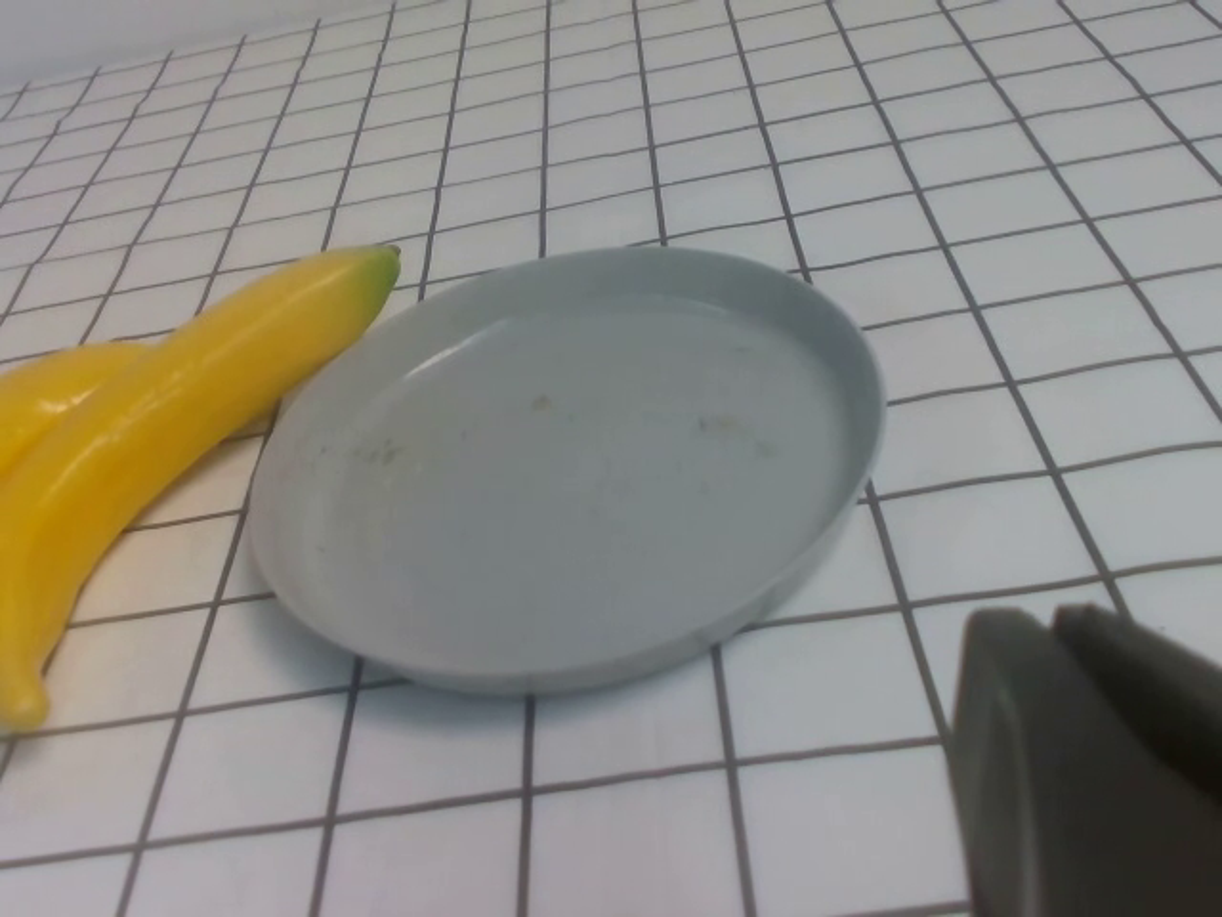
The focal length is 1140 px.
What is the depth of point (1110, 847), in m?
0.077
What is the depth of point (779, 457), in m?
0.326
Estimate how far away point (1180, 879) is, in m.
0.073
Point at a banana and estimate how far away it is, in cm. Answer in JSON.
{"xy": [231, 362], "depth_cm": 36.1}
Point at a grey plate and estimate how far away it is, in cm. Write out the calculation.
Pixel: (587, 459)
Edge pixels: (254, 551), (880, 395)
Apparent size = √((880 − 254)² + (551 − 395)²) = 645 px
True size ≈ 17.8 cm
Distance = focal length × true size / apparent size = 1140 × 17.8 / 645 = 31.5 cm
